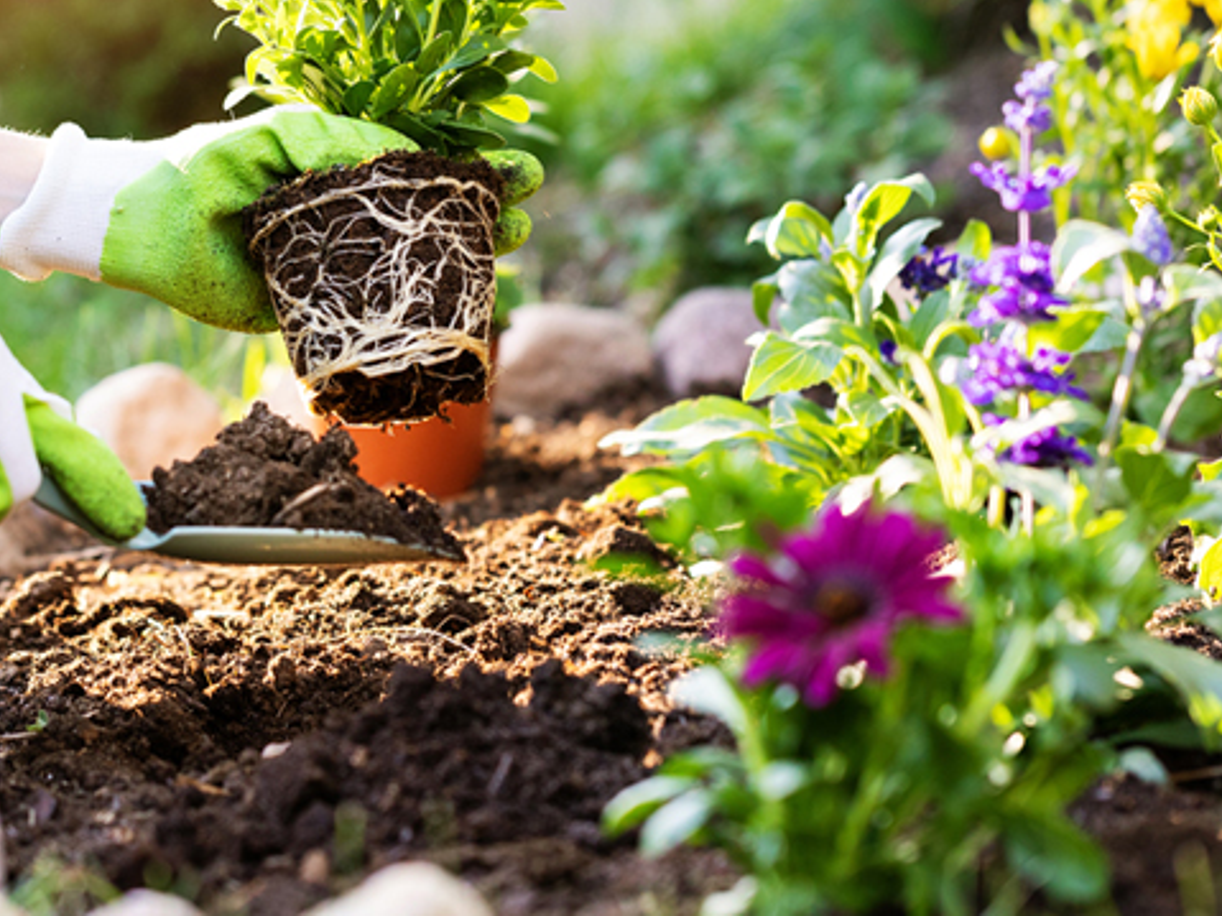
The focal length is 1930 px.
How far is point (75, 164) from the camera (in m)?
0.75
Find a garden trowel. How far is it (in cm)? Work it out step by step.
Pixel: (253, 539)
Opposite edges: (34, 498), (463, 560)
Size in the image = sqrt((463 - 34)**2 + (560 - 498)**2) = 433 px
Real size ~ 15.4 cm
Distance from the camera = focal length * real size / size in the image = 1930 * 15.4 / 433 = 68.6 cm
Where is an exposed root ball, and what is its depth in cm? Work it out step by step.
Pixel: (383, 281)
Opposite edges: (371, 162), (399, 422)
Size in the image = sqrt((399 - 371)**2 + (422 - 162)**2) = 262 px
Real size ~ 9.7 cm
Distance from the camera = focal length * real size / size in the image = 1930 * 9.7 / 262 = 71.5 cm
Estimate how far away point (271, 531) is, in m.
0.68
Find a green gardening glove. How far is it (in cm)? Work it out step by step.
Pixel: (200, 205)
Opposite edges: (1, 236), (537, 164)
Size in the image = sqrt((537 - 1)**2 + (236 - 164)**2) = 541 px
Real size ~ 20.8 cm
Distance from the camera = focal length * real size / size in the image = 1930 * 20.8 / 541 = 74.2 cm
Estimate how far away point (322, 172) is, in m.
0.71
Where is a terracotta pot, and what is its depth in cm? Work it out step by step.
Pixel: (424, 447)
Opposite edges: (317, 437), (485, 440)
Size in the image = sqrt((485 - 317)**2 + (440 - 437)**2) = 168 px
Real size ~ 8.8 cm
Distance from the camera = focal length * real size / size in the image = 1930 * 8.8 / 168 = 101.1 cm
